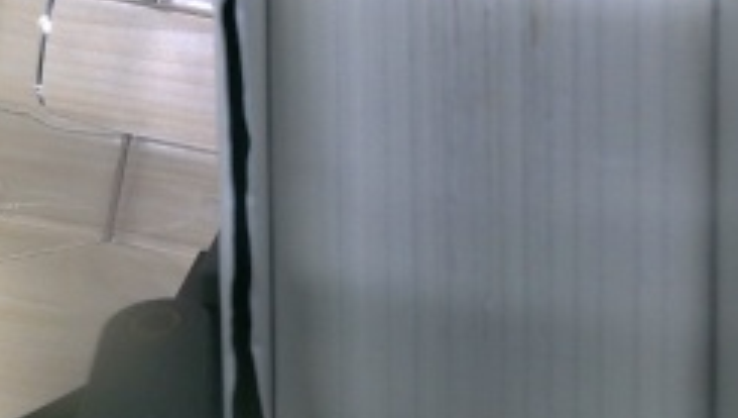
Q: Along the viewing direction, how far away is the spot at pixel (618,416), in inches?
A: That's 2.4 in.
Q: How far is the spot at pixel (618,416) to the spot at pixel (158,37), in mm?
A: Approximately 256 mm.
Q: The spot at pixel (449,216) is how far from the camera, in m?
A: About 0.061 m from the camera.
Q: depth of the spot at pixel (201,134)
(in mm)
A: Roughly 274 mm from the viewpoint.
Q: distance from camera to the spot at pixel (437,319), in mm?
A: That's 62 mm.
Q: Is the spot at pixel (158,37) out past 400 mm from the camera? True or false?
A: false
